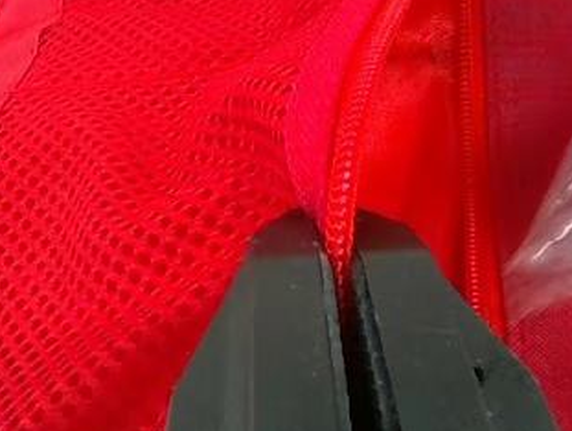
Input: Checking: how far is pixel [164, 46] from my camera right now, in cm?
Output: 17.0 cm.
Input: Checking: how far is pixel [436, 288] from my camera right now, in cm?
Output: 7.3 cm.
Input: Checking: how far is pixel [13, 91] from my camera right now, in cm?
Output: 17.5 cm.
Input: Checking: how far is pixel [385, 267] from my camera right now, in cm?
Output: 7.5 cm.
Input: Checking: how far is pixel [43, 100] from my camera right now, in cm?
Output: 16.8 cm.
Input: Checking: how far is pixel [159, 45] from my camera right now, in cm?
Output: 17.1 cm.
